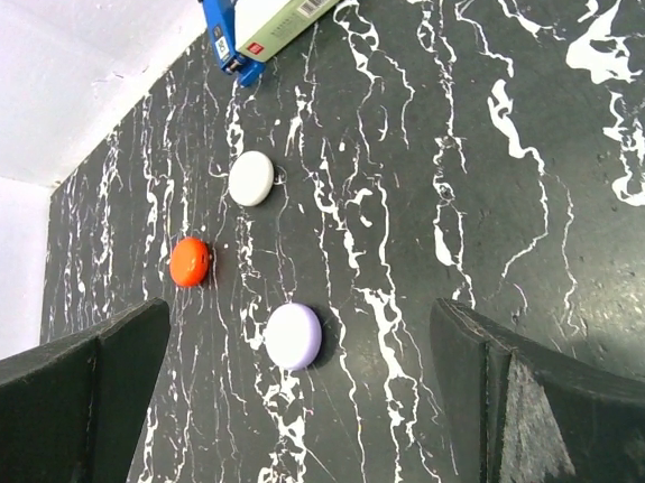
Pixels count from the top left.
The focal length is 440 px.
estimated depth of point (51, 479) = 79 mm
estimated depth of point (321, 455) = 303 mm
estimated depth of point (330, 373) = 311 mm
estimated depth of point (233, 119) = 456 mm
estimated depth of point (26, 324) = 768 mm
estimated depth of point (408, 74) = 313 mm
